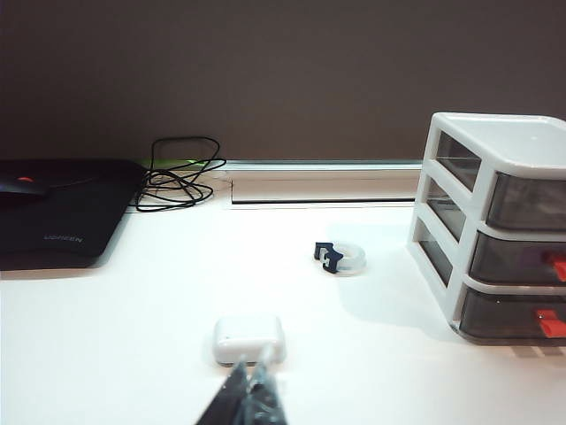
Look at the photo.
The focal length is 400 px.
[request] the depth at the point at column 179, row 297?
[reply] 0.374 m
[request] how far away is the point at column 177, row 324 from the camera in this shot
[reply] 0.342 m
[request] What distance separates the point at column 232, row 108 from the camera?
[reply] 0.617 m
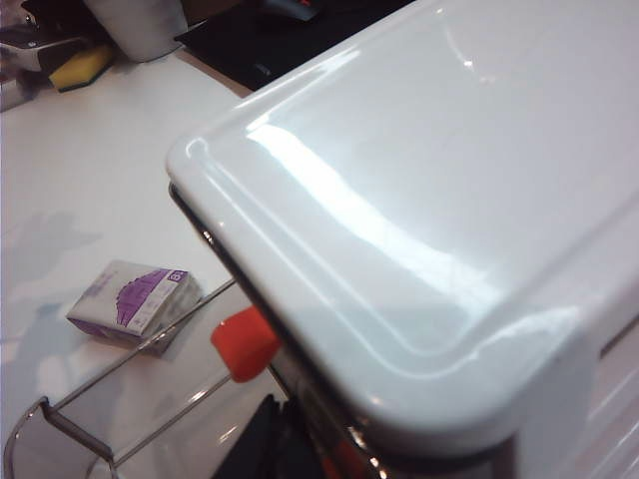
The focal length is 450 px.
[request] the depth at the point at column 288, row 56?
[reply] 0.552 m
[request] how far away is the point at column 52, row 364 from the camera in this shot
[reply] 0.319 m
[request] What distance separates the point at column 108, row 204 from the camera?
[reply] 0.462 m
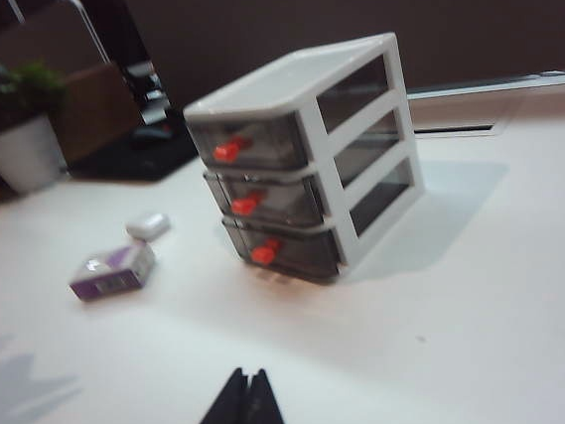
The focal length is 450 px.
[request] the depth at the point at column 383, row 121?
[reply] 0.413 m
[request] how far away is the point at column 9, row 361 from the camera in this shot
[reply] 0.445 m
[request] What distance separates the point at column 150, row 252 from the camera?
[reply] 0.515 m
